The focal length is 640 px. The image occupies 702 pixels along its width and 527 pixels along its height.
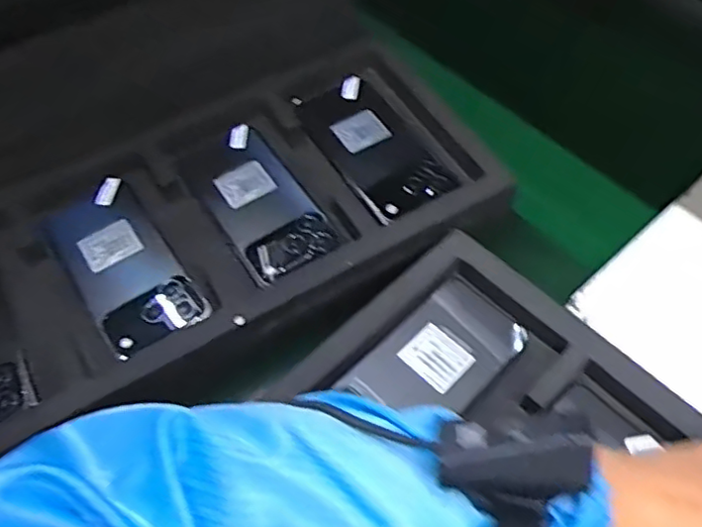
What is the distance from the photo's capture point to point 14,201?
1.884 ft

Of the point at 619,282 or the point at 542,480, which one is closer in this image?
the point at 542,480

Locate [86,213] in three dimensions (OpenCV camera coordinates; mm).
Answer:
(-231, -43, 563)

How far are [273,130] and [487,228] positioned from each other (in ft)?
0.81

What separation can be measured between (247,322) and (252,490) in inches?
7.27

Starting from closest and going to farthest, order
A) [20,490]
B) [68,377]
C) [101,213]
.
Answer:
1. [20,490]
2. [68,377]
3. [101,213]

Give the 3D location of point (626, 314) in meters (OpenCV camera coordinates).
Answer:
(0.219, 0.041, 0.499)

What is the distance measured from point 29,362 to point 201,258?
0.15m

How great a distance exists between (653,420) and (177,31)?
61.9 cm

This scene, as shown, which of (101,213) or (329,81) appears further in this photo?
(329,81)

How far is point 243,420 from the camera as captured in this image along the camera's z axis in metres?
0.32

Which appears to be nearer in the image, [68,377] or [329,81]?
[68,377]

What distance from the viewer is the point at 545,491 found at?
0.29m

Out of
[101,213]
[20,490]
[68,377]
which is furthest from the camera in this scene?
[101,213]

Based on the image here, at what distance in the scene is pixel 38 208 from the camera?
0.58 m

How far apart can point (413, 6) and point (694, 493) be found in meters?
0.48

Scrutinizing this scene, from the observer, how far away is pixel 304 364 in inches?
16.98

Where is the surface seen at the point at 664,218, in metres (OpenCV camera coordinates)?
(0.265, -0.038, 0.532)

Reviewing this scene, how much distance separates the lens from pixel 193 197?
0.57m

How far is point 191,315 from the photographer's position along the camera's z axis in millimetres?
485

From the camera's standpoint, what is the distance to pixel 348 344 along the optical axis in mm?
438

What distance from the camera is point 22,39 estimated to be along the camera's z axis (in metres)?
0.60

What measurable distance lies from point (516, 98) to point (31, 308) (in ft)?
1.78
